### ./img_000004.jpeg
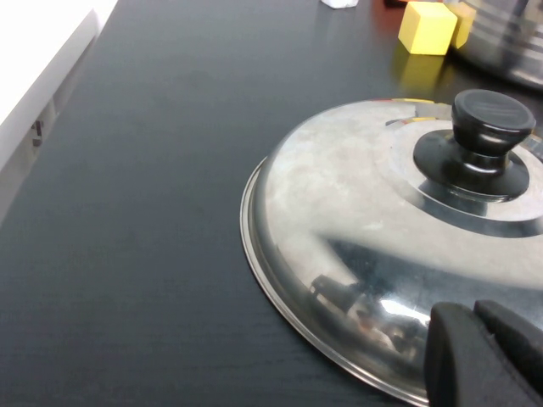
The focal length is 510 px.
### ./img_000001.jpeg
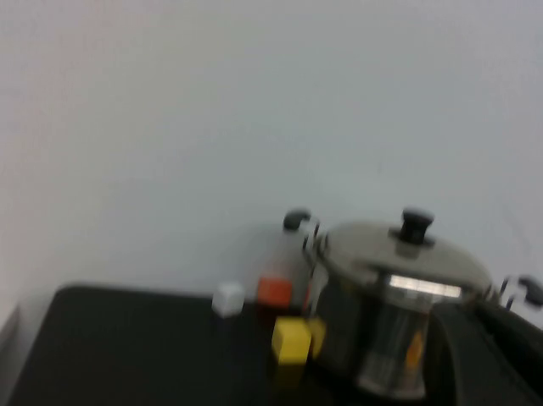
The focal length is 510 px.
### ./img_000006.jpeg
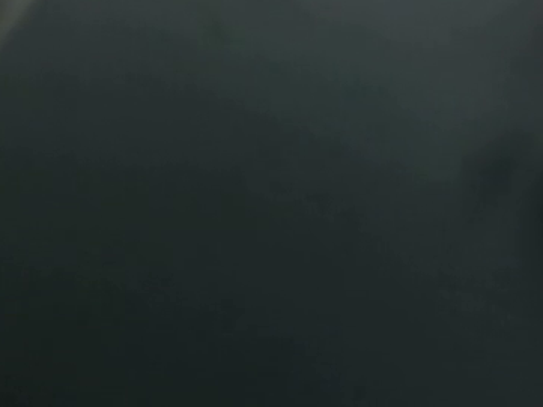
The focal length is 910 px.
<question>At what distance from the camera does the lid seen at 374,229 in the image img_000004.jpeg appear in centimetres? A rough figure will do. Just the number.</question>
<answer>22</answer>
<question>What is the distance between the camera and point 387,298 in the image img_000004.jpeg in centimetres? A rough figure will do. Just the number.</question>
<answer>20</answer>
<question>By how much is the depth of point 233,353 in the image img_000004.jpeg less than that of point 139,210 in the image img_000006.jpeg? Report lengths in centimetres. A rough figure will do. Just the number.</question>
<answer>5</answer>
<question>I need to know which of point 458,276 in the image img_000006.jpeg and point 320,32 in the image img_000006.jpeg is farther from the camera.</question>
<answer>point 320,32 in the image img_000006.jpeg</answer>
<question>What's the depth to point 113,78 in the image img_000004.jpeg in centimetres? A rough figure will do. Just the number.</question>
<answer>37</answer>
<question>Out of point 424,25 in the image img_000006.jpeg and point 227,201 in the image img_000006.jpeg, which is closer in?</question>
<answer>point 227,201 in the image img_000006.jpeg</answer>
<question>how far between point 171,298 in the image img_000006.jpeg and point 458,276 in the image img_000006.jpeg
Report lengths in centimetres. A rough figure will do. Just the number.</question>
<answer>10</answer>
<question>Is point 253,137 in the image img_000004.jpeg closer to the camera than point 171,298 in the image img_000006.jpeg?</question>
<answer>no</answer>
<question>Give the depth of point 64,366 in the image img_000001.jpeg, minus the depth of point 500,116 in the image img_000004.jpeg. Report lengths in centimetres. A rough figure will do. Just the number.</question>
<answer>30</answer>
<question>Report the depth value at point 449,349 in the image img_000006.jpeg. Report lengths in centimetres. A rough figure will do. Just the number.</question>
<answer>26</answer>
